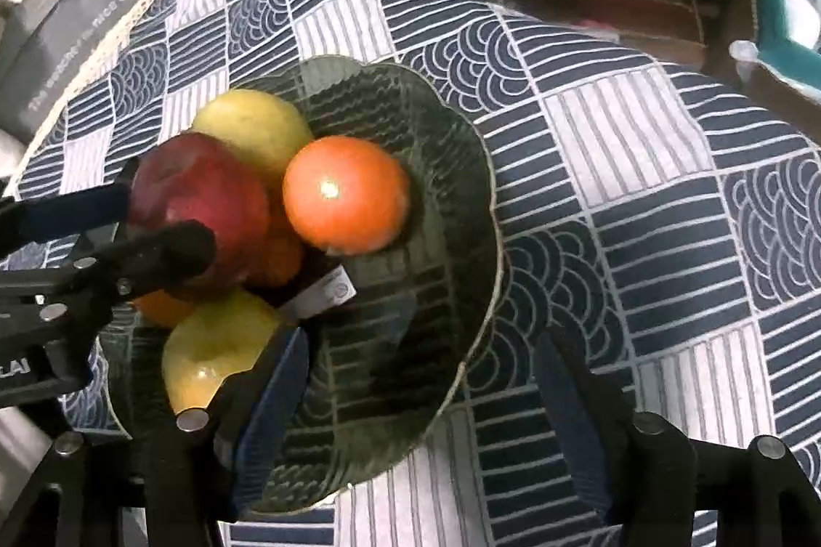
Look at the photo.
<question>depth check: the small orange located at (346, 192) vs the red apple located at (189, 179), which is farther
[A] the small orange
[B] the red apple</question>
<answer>A</answer>
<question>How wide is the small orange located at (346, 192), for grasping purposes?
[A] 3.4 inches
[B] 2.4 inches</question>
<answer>B</answer>
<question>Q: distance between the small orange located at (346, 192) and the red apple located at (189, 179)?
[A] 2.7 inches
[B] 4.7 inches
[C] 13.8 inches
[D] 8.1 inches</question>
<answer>A</answer>
